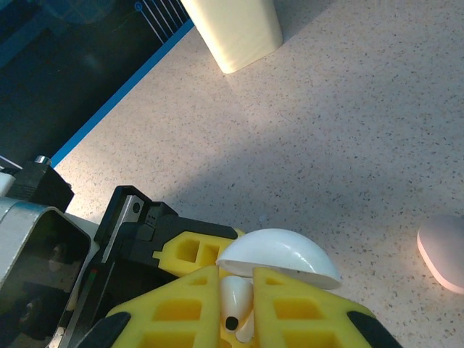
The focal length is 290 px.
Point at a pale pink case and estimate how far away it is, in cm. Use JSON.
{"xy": [444, 250], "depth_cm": 21.3}
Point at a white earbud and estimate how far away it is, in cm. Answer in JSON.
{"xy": [235, 293], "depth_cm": 9.6}
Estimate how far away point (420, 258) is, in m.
0.239
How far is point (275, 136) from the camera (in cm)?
37.8
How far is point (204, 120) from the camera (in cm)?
45.7
